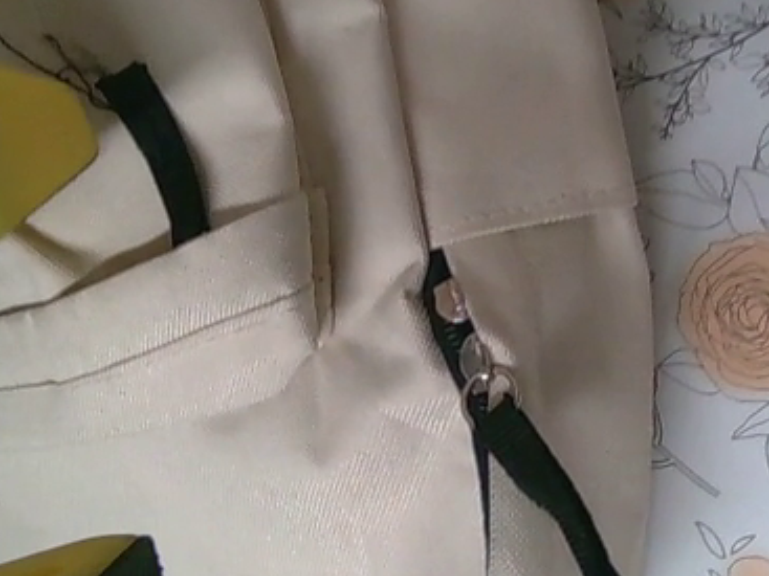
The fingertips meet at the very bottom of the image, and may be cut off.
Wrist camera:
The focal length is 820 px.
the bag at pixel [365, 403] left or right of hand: Left.
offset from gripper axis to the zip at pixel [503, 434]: Right by 0.1cm / down by 2.5cm.
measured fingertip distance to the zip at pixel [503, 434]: 6.3cm.
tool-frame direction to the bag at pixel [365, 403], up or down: Down.
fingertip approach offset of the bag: 7.9cm.
